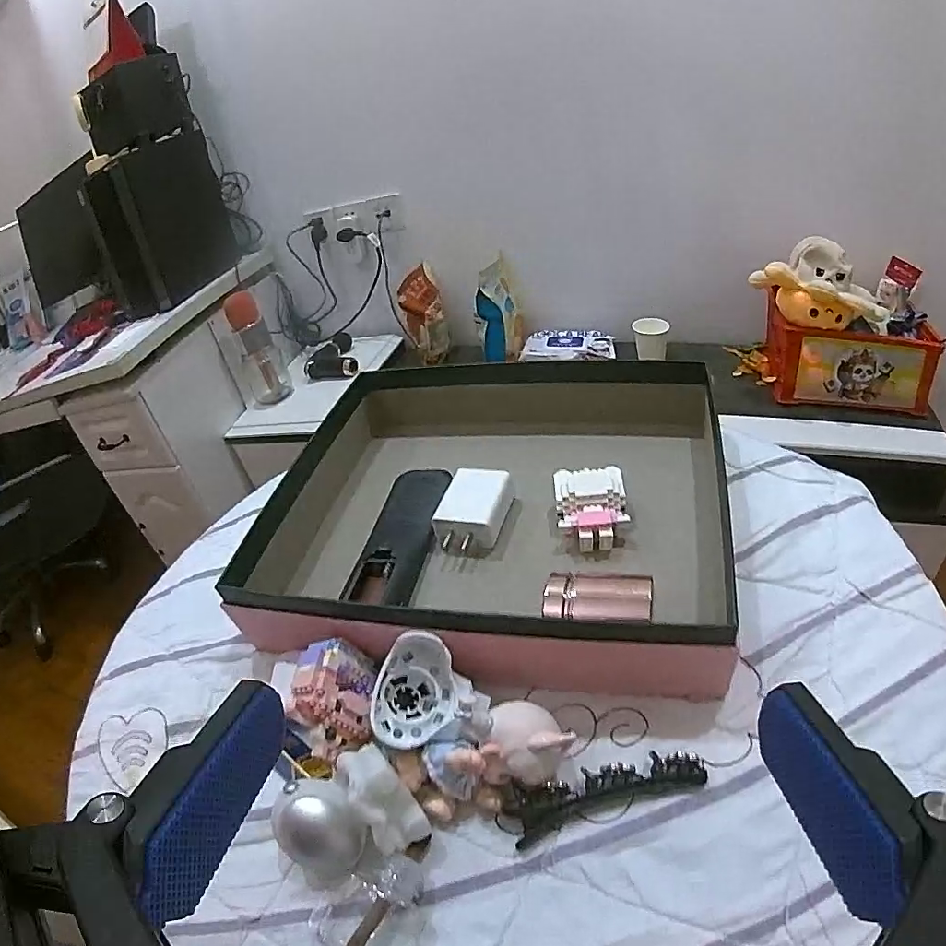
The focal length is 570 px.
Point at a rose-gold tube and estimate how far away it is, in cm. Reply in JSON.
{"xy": [598, 598], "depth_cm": 26.4}
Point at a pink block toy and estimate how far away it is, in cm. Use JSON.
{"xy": [326, 689], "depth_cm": 25.9}
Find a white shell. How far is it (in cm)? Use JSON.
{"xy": [411, 691], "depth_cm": 26.5}
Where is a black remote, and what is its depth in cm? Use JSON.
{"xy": [396, 531], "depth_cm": 36.7}
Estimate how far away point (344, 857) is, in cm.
21.5
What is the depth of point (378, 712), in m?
0.25
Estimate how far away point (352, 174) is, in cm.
103.5
